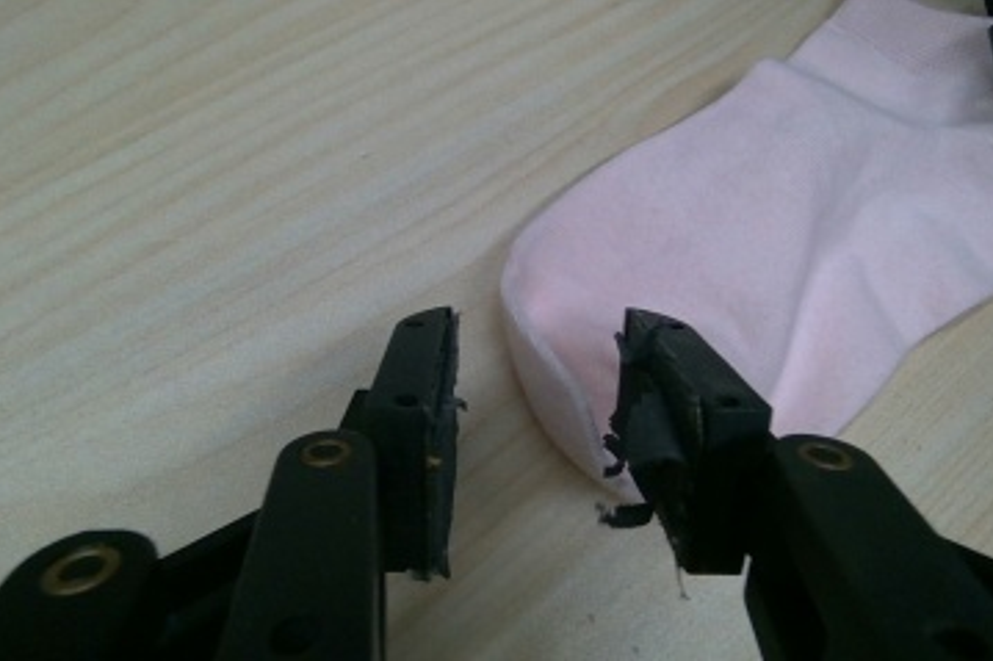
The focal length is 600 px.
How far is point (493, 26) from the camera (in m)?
0.15
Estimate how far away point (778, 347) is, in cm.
13.0
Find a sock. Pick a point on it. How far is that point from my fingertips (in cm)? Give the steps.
Where the fingertips would meet: at (538, 369), depth ≈ 11.4 cm
Sock: at (786, 258), depth ≈ 13.5 cm
Ahead = object depth - fingertip depth = 13.5 - 11.4 = 2.1 cm
Right of the fingertips ≈ 5.8 cm
Down from the fingertips ≈ -2.4 cm
Distance = √(ahead² + right² + down²) = √(2.1² + 5.8² + (-2.4)²) = 6.6 cm
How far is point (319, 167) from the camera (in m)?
0.13
